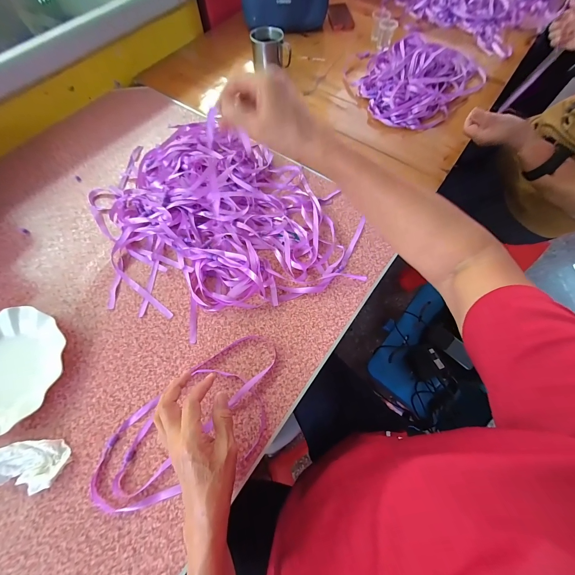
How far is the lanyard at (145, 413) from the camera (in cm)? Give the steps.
Edges: (91, 502), (276, 359)
Physical size across the view ~ 33.2 cm
Apparent size = sqrt((276 - 91)**2 + (502 - 359)**2) = 234 px
Focal length ~ 260 px
Distance = focal length * physical size / apparent size = 260 * 33.2 / 234 = 36.9 cm
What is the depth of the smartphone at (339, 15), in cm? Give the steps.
Edges: (341, 3), (341, 31)
Physical size across the view ~ 9.1 cm
Apparent size = 31 - 3 = 28 px
Distance = focal length * physical size / apparent size = 260 * 9.1 / 28 = 84.5 cm
